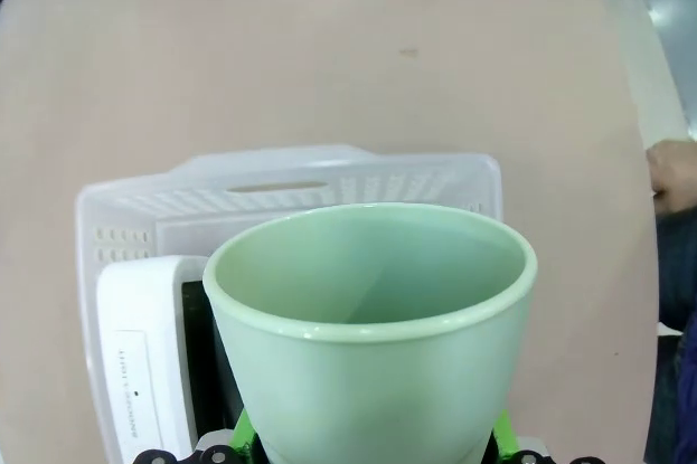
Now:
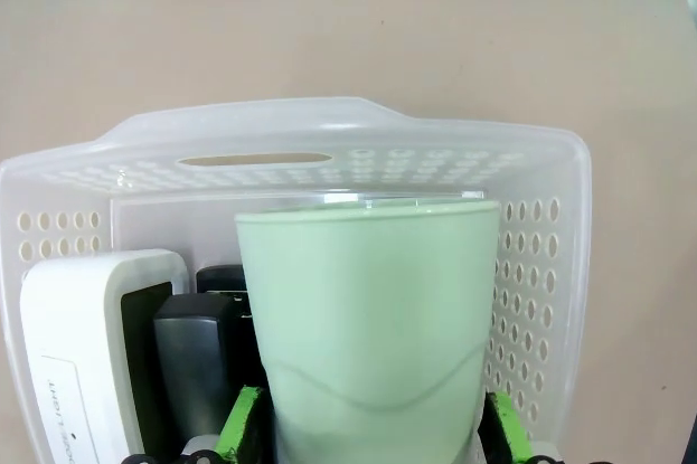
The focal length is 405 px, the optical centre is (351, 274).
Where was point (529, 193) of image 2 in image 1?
[466, 200]
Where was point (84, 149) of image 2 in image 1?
[156, 179]
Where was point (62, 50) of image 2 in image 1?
[104, 102]
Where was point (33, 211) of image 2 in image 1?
[104, 227]
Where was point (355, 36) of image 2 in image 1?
[339, 93]
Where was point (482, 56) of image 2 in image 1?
[435, 102]
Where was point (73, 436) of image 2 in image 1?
[136, 394]
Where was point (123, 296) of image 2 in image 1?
[183, 284]
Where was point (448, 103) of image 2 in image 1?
[410, 140]
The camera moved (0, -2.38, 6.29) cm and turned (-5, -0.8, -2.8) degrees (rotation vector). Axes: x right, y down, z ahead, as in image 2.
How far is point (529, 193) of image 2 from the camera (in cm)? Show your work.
Same point in image 1: (466, 200)
Lens distortion: too large to triangulate
Depth ~ 13.6 cm
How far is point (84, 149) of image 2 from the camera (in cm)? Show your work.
Same point in image 1: (156, 179)
Lens distortion: too large to triangulate
Depth ~ 11.0 cm
